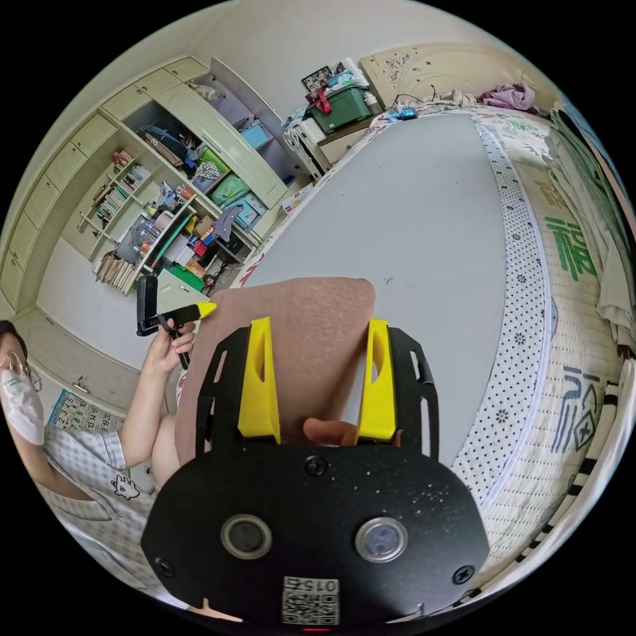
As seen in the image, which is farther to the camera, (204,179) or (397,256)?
(204,179)

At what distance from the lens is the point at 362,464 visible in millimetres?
44

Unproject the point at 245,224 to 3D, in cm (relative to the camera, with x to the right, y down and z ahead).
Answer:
(-98.6, -129.5, 220.9)

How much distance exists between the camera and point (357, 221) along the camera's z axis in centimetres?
33.8

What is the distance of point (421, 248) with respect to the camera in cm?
22.4

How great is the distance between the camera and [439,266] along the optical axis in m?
0.196

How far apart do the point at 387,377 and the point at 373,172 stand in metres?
0.592

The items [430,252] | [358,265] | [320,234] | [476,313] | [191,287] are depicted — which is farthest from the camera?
[191,287]

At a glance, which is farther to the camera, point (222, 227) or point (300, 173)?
point (300, 173)

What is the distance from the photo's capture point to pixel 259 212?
2.237m

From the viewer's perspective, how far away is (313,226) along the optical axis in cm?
43.2

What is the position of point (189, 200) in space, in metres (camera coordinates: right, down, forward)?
(-1.449, -1.349, 1.524)

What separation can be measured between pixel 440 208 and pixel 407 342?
28.7 cm

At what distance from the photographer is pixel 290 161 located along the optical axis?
2.213m

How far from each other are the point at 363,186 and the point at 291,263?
290 millimetres

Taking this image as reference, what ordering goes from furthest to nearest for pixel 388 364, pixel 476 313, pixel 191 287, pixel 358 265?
pixel 191 287, pixel 358 265, pixel 476 313, pixel 388 364

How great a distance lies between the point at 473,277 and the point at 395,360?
0.565ft

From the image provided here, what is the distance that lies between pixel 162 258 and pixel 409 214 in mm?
2493

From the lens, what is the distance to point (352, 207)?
0.378m

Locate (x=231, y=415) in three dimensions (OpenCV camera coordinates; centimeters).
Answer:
(-3.4, 3.6, 6.2)

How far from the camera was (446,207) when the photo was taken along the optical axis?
9.03 inches

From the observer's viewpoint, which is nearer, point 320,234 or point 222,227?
point 320,234

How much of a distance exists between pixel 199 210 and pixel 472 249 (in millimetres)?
2589
